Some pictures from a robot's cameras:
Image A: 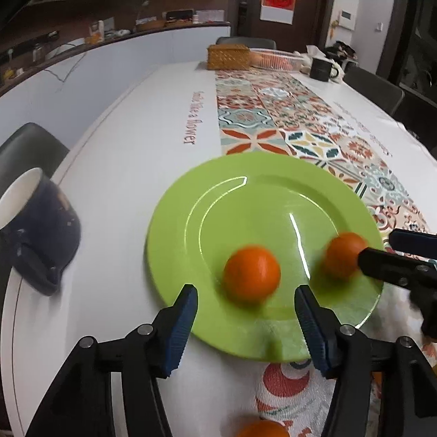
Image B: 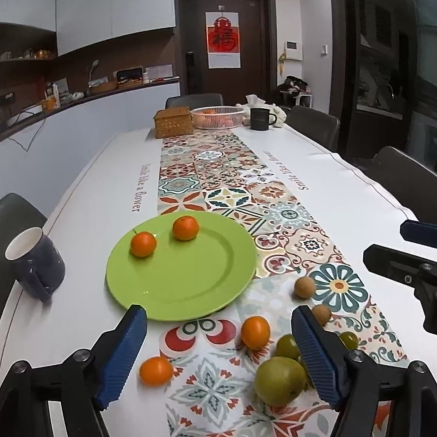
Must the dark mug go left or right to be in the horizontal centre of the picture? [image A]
left

